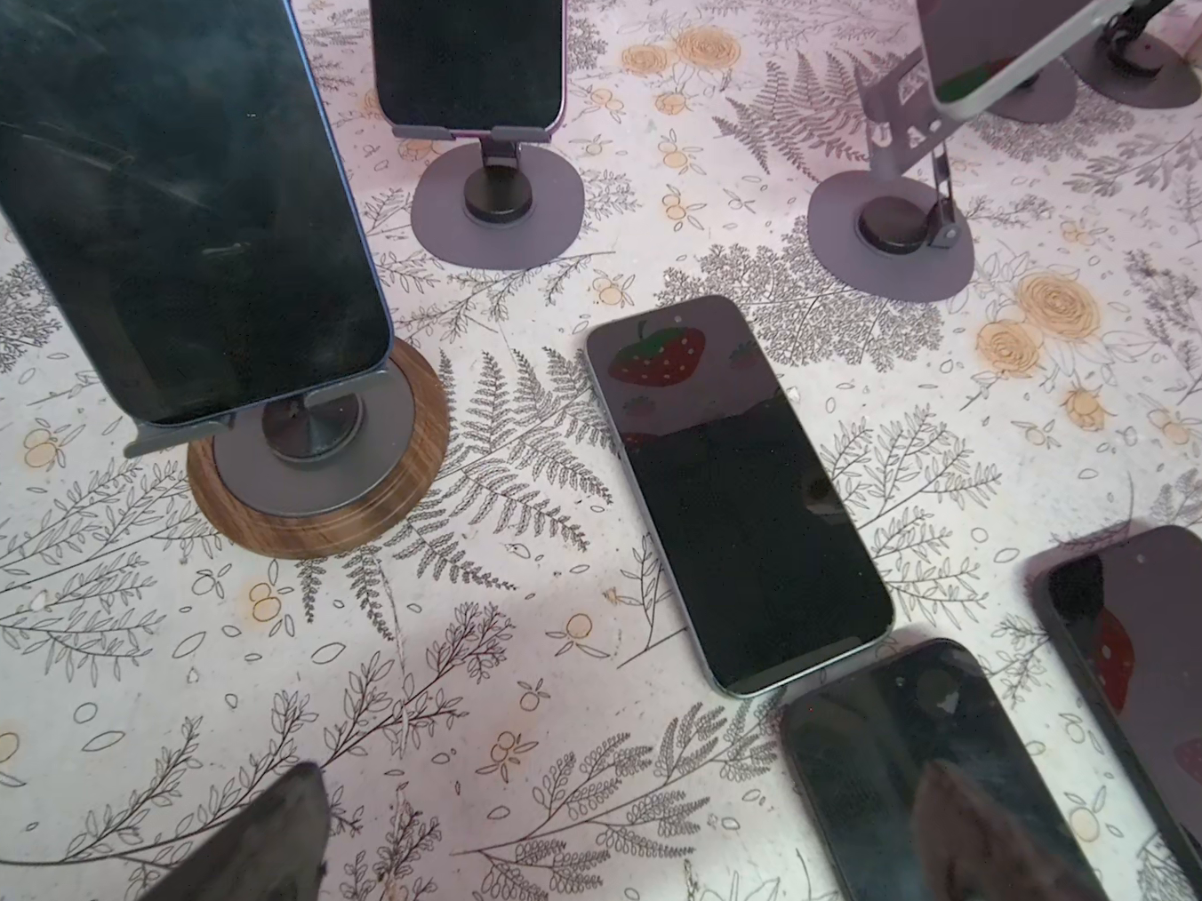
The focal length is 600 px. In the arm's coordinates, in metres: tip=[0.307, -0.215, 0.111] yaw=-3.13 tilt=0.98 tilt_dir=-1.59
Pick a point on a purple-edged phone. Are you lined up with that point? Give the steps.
Purple-edged phone: pixel (462, 3)
Going straight down, the gripper lands at: (603, 810)
Offset right in the image ≈ -0.055 m
Offset up in the image ≈ 0.237 m
Image right, in the arm's axes = (cos(yaw), sin(yaw)) = (cos(-3.13), sin(-3.13)) = (-1.000, -0.012)
Image up, in the arm's axes = (-sin(yaw), cos(yaw)) = (0.012, -1.000)
Move = offset right × image right + offset up × image up = -0.055 × (-1.000, -0.012) + 0.237 × (0.012, -1.000) = (0.058, -0.236) m
Target = tip + move = (0.307, -0.215) + (0.058, -0.236) = (0.365, -0.451) m
Length of the move = √(0.058² + (-0.236)²) = 0.243 m
Lined up (within 0.02 m)? 0.243 ≥ 0.02, so no
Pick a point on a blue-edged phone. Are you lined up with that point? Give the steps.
Blue-edged phone: pixel (121, 154)
Going straight down, the gripper lands at: (603, 810)
Offset right in the image ≈ -0.113 m
Offset up in the image ≈ 0.121 m
Image right, in the arm's axes = (cos(yaw), sin(yaw)) = (cos(-3.13), sin(-3.13)) = (-1.000, -0.012)
Image up, in the arm's axes = (-sin(yaw), cos(yaw)) = (0.012, -1.000)
Move = offset right × image right + offset up × image up = -0.113 × (-1.000, -0.012) + 0.121 × (0.012, -1.000) = (0.114, -0.120) m
Target = tip + move = (0.307, -0.215) + (0.114, -0.120) = (0.421, -0.335) m
Length of the move = √(0.114² + (-0.120)²) = 0.166 m
Lined up (within 0.02 m)? 0.166 ≥ 0.02, so no
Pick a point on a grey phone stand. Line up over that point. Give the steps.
Grey phone stand: pixel (851, 266)
Going straight down, the gripper lands at: (603, 810)
Offset right in the image ≈ 0.117 m
Offset up in the image ≈ 0.214 m
Image right, in the arm's axes = (cos(yaw), sin(yaw)) = (cos(-3.13), sin(-3.13)) = (-1.000, -0.012)
Image up, in the arm's axes = (-sin(yaw), cos(yaw)) = (0.012, -1.000)
Move = offset right × image right + offset up × image up = 0.117 × (-1.000, -0.012) + 0.214 × (0.012, -1.000) = (-0.114, -0.215) m
Target = tip + move = (0.307, -0.215) + (-0.114, -0.215) = (0.193, -0.430) m
Length of the move = √((-0.114)² + (-0.215)²) = 0.243 m
Lined up already (within 0.02 m)? 0.243 ≥ 0.02, so no
